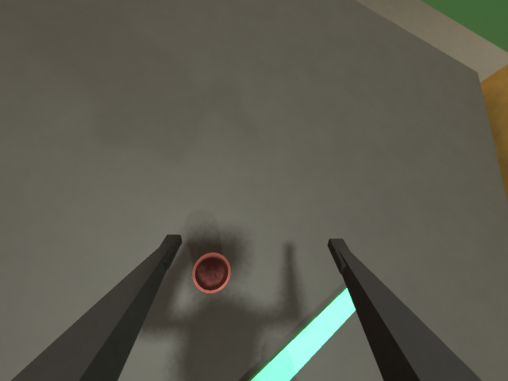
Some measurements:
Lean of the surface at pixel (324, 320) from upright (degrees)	90
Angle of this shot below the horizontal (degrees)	63
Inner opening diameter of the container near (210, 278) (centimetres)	3
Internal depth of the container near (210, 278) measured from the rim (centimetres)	3
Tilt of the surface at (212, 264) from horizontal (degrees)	0
